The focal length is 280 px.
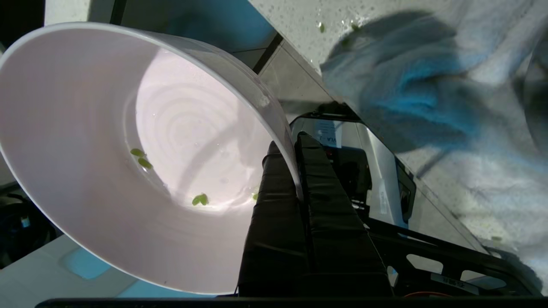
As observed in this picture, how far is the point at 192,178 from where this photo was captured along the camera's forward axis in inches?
6.35

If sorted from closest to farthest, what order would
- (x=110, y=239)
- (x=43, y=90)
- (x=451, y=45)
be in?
(x=43, y=90) < (x=110, y=239) < (x=451, y=45)

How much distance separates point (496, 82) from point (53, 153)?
0.29 m

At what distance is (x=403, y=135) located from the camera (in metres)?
0.25

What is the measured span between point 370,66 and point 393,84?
26 mm

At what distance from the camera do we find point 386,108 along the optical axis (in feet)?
0.82

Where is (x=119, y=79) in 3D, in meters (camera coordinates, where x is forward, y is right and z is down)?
(0.133, -0.075, -0.037)

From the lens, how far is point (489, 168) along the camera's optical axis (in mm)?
236

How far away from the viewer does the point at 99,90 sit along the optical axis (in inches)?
5.22

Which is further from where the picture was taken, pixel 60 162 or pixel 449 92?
pixel 449 92

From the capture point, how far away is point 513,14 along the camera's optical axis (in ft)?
0.58

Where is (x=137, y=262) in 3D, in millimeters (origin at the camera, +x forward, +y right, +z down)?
(148, -74, 57)

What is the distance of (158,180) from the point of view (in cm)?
16.6

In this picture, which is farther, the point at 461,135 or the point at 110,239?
the point at 461,135

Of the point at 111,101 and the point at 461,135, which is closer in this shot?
the point at 111,101

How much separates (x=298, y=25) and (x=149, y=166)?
0.20m

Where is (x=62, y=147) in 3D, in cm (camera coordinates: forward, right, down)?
(13.2, -10.2, -0.4)

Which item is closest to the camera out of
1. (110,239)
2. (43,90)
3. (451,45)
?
(43,90)

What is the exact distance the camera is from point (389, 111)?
24.8 cm

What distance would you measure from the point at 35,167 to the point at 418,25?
275 millimetres

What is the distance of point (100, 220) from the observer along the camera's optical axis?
0.14 m

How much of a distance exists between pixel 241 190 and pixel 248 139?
3.5cm

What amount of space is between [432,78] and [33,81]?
0.838 ft
